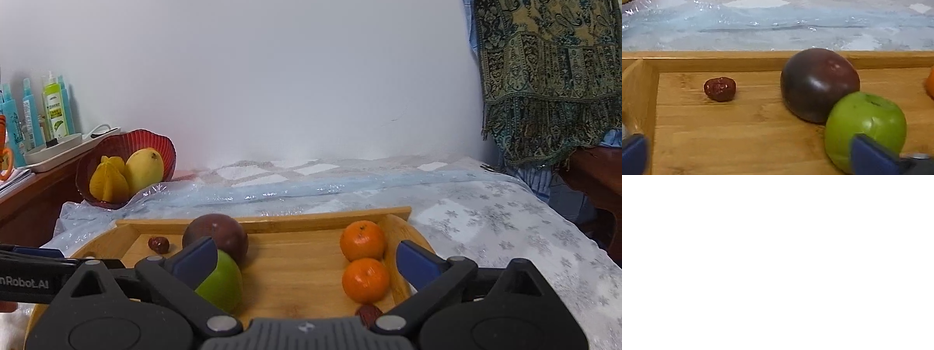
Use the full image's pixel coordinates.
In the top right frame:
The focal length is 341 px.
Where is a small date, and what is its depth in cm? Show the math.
Location: (720, 89)
Edges: (703, 89), (736, 89)
Apparent size = 736 − 703 = 33 px
Real size ≈ 2.7 cm
Depth = focal length × real size ÷ apparent size = 341 × 2.7 ÷ 33 = 27.9 cm
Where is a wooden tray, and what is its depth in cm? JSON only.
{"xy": [644, 64], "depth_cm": 29.3}
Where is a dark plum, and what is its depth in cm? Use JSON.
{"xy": [820, 85], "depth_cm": 25.0}
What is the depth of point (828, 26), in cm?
44.3
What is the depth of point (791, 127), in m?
0.26
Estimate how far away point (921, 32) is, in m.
0.47
